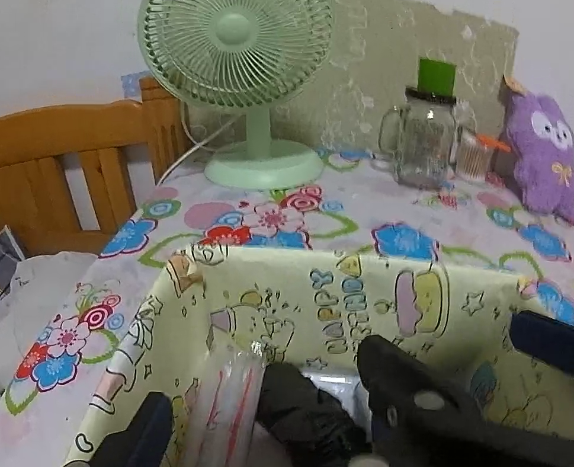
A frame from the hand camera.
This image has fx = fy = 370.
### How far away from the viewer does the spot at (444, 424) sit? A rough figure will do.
62 millimeters

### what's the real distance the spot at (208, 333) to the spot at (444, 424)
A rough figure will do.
158 millimeters

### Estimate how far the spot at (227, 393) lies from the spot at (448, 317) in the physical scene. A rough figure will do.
126 millimeters

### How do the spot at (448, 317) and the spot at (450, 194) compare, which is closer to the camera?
the spot at (448, 317)

